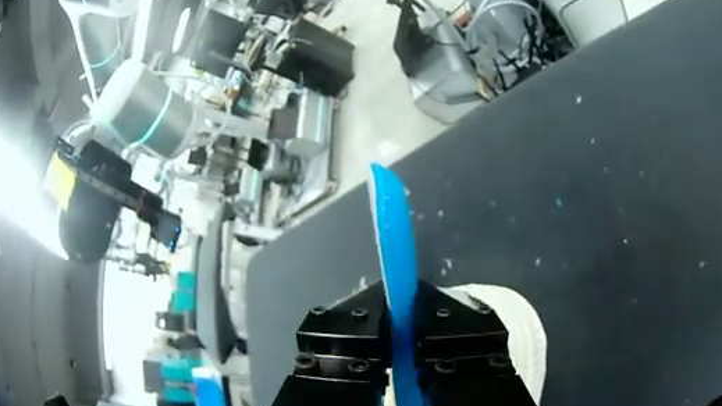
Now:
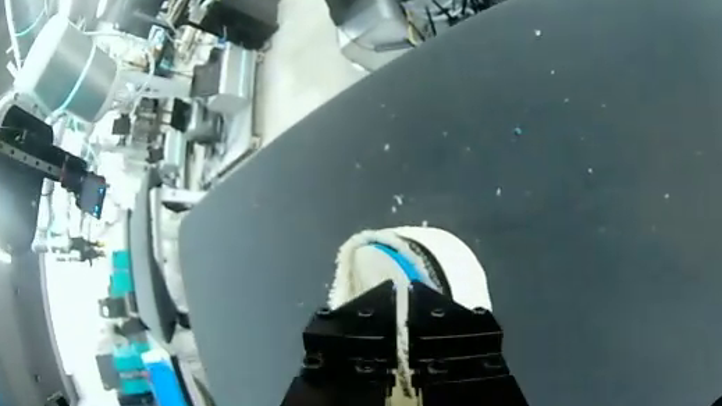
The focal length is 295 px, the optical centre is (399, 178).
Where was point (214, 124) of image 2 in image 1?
[291, 166]
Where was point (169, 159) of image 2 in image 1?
[244, 194]
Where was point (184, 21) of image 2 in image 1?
[260, 65]
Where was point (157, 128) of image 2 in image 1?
[234, 163]
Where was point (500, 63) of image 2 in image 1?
[544, 133]
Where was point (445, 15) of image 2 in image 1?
[513, 66]
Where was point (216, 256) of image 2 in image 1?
[281, 293]
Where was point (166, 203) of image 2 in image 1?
[238, 236]
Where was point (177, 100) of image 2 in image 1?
[254, 140]
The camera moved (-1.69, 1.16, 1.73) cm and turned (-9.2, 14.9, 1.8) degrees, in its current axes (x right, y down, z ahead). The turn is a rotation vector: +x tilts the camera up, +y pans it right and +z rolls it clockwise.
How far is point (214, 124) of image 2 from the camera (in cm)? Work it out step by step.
In image 1: (291, 166)
Lens distortion: too large to triangulate
Depth ~ 178.9 cm
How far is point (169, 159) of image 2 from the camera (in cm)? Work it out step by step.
In image 1: (244, 194)
Lens distortion: too large to triangulate
Depth ~ 222.7 cm
